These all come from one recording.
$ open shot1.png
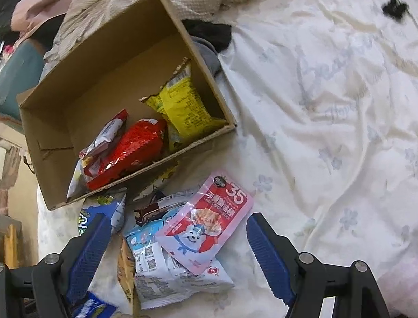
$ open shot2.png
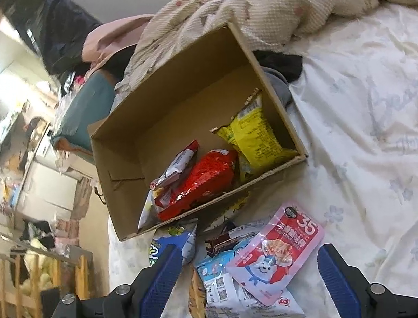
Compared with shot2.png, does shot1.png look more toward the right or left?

right

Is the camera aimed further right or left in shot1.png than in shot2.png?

right

